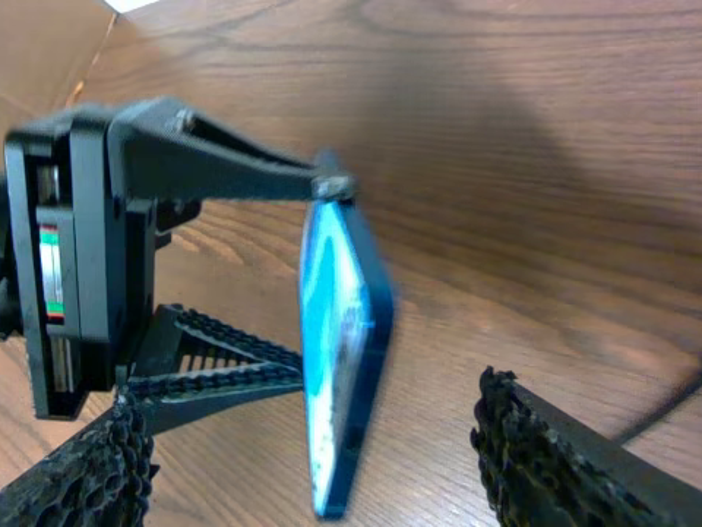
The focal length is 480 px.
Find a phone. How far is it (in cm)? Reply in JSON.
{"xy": [347, 297], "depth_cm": 11.8}
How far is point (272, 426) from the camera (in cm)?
32.4
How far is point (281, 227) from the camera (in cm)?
38.5
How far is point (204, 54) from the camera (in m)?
0.56
